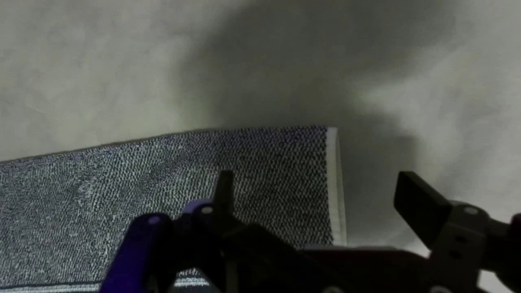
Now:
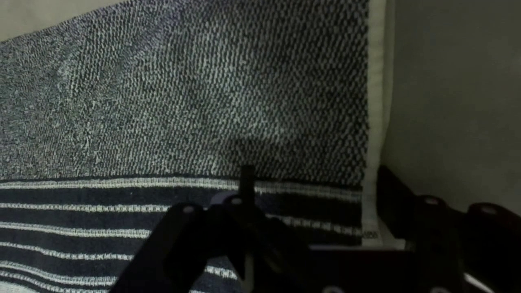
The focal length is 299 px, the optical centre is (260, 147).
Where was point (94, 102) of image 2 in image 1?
[114, 216]
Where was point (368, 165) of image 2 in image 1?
hidden
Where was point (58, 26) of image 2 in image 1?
[83, 154]
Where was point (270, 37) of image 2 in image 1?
[264, 179]
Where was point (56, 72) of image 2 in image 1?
[77, 189]
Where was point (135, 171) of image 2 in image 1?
hidden
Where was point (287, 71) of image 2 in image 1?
[275, 199]
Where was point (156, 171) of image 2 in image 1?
hidden
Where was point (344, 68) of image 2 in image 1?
[313, 198]
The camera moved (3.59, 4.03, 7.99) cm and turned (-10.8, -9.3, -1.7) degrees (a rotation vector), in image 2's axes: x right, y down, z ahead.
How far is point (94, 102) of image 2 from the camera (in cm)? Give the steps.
In image 1: (114, 216)
Lens distortion: small
With the camera's turn undone = (114, 216) rotated by (10.8, 9.3, 1.7) degrees = (172, 153)
Disparity in x = 172 - 94 = 78 px
Pixels from centre = 172 - 260 = -88 px
Depth = (focal length * move right - pixels from centre * move ahead) / disparity = (299 * 3.59 - (-88) * 7.99) / 78 = (1073.41 - (-703.12)) / 78 = 1776.53 / 78 = 22.8 cm
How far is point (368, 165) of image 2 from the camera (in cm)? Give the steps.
In image 1: hidden, so can't triangulate
Estimated depth: about 15.4 cm
